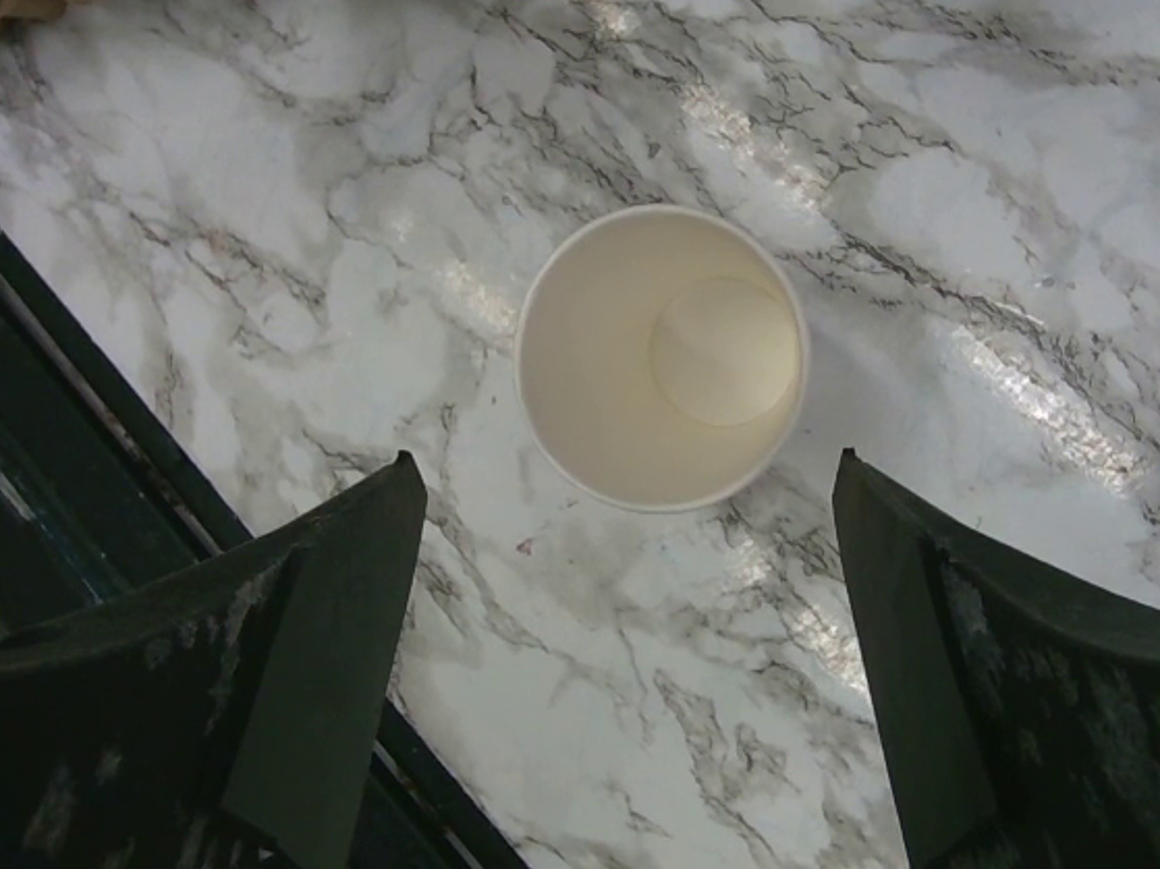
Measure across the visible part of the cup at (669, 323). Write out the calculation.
Actual size ≈ 8.8 cm
Edge pixels: (623, 507), (697, 213)
Size in the image = √((697 - 623)² + (507 - 213)²) = 303 px
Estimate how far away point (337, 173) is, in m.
0.385
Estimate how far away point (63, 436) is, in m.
0.439
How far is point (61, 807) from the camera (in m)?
0.062
